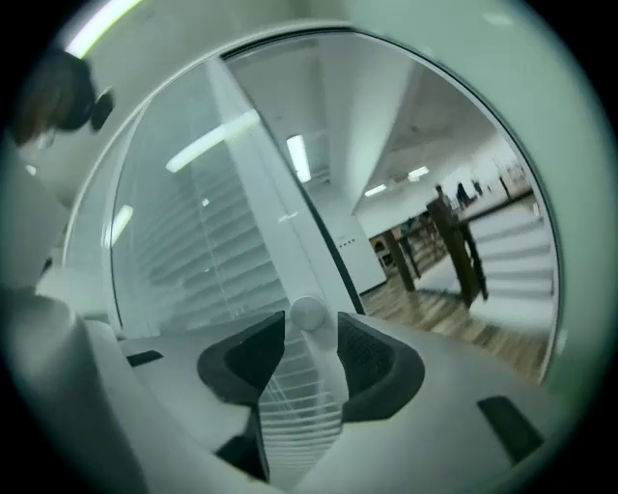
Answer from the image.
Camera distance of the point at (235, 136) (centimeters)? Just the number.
19.6
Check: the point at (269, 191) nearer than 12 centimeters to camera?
No.
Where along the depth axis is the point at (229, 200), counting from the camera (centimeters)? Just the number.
19.7
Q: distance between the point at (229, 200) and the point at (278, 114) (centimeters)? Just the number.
297.1
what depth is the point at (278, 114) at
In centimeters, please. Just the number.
207.5
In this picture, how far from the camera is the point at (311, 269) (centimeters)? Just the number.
15.3
